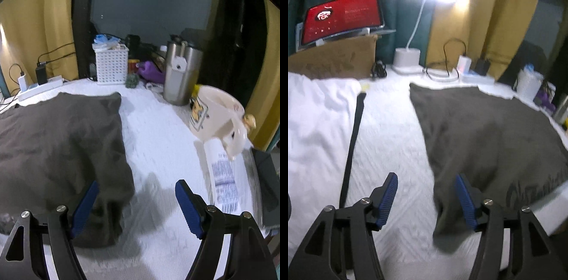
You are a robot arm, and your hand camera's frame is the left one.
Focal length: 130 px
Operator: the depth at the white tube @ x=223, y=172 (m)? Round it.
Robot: I'd estimate 0.15 meters.
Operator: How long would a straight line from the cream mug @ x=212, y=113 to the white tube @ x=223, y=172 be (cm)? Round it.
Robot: About 9 centimeters.
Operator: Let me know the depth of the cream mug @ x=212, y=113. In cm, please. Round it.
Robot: Looks like 19 centimeters.
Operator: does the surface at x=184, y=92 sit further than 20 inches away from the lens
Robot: no
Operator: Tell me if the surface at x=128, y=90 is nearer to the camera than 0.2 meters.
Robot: no
